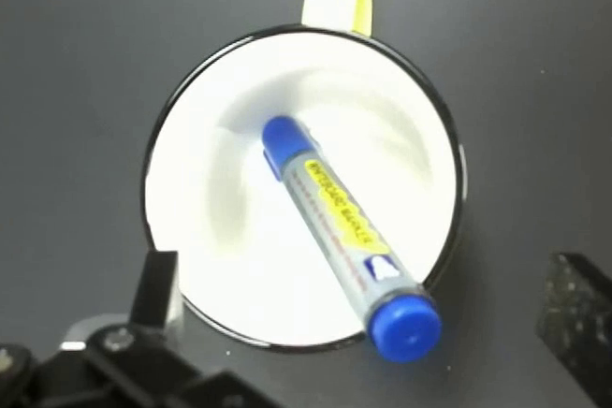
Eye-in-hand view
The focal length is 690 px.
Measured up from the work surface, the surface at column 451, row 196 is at 0.090 m.
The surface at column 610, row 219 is 0.000 m above the work surface.
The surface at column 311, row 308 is 0.087 m above the work surface.
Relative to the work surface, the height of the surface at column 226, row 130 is 0.083 m.
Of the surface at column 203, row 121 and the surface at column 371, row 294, the surface at column 371, row 294 is higher.
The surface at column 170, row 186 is 0.086 m above the work surface.
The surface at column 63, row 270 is 0.000 m above the work surface.
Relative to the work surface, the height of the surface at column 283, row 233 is 0.083 m.
